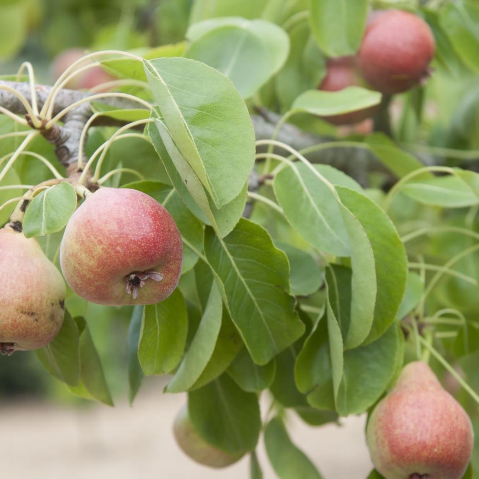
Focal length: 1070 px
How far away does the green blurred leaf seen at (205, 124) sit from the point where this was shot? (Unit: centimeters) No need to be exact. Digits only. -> 50
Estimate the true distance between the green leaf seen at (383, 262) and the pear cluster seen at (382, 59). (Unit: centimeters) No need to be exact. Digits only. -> 19
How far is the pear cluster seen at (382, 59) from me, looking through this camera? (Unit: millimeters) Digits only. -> 684
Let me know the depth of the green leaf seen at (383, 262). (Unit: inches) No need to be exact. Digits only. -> 22
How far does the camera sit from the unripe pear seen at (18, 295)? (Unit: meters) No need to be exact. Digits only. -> 0.50
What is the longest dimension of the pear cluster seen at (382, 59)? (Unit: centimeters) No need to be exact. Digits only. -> 9
